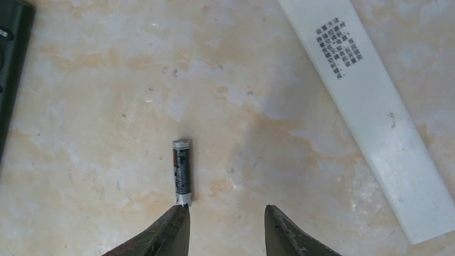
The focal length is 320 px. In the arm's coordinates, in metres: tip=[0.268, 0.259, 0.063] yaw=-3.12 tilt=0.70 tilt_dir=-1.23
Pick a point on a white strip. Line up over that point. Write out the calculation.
White strip: at (318, 7)
Going straight down, the gripper lands at: (246, 184)
Offset right in the image ~ 0.037 m
Offset up in the image ~ 0.096 m
Image right, in the arm's axes = (cos(yaw), sin(yaw)) = (cos(-3.12), sin(-3.12)) = (-1.000, -0.022)
Image up, in the arm's axes = (-sin(yaw), cos(yaw)) = (0.022, -1.000)
Move = offset right * image right + offset up * image up = 0.037 * (-1.000, -0.022) + 0.096 * (0.022, -1.000) = (-0.035, -0.097) m
New position = tip + move = (0.268, 0.259) + (-0.035, -0.097) = (0.233, 0.162) m
Distance to move = sqrt((-0.035)**2 + (-0.097)**2) = 0.103 m
Already lined up (within 0.02 m)? 0.103 >= 0.02, so no
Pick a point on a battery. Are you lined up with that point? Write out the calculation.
Battery: at (182, 159)
Going straight down, the gripper lands at: (246, 184)
Offset right in the image ~ -0.039 m
Offset up in the image ~ 0.015 m
Image right, in the arm's axes = (cos(yaw), sin(yaw)) = (cos(-3.12), sin(-3.12)) = (-1.000, -0.022)
Image up, in the arm's axes = (-sin(yaw), cos(yaw)) = (0.022, -1.000)
Move = offset right * image right + offset up * image up = -0.039 * (-1.000, -0.022) + 0.015 * (0.022, -1.000) = (0.039, -0.014) m
New position = tip + move = (0.268, 0.259) + (0.039, -0.014) = (0.307, 0.245) m
Distance to move = sqrt(0.039**2 + (-0.014)**2) = 0.041 m
Lined up (within 0.02 m)? 0.041 >= 0.02, so no
